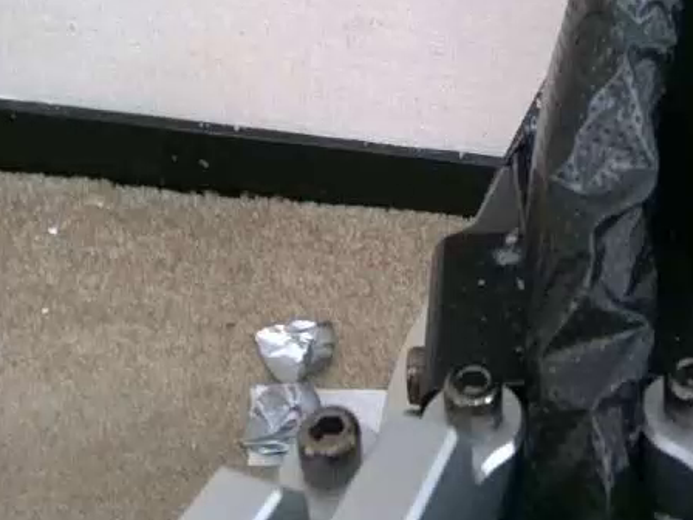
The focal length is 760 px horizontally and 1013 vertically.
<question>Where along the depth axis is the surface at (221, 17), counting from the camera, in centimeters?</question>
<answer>62.0 cm</answer>
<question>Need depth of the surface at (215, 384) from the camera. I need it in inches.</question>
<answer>23.7 in</answer>
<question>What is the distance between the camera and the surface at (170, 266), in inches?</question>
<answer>25.9 in</answer>
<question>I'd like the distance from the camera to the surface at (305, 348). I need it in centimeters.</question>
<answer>61.9 cm</answer>
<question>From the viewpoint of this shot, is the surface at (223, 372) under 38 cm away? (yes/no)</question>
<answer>No</answer>
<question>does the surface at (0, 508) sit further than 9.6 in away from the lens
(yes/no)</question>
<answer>Yes</answer>
